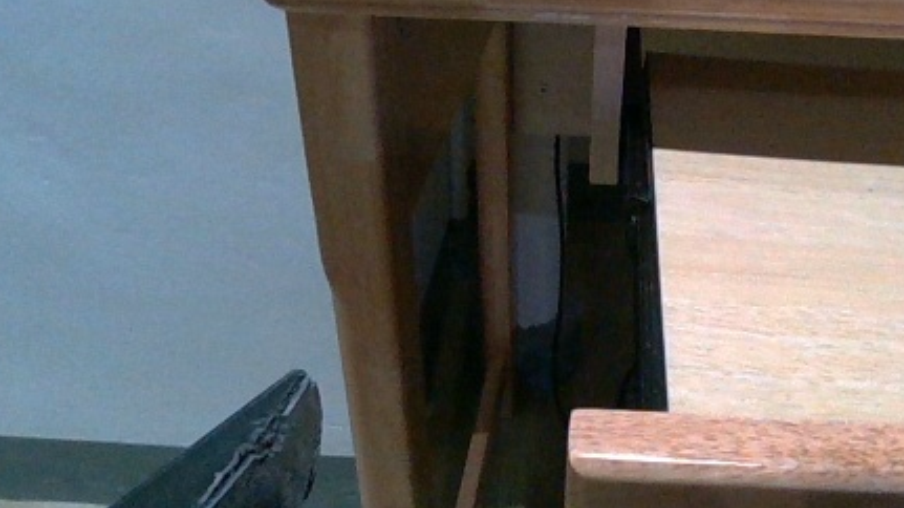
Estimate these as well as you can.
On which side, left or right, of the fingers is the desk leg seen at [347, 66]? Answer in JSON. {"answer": "left"}
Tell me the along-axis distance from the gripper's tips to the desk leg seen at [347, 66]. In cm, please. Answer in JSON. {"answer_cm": 26.5}
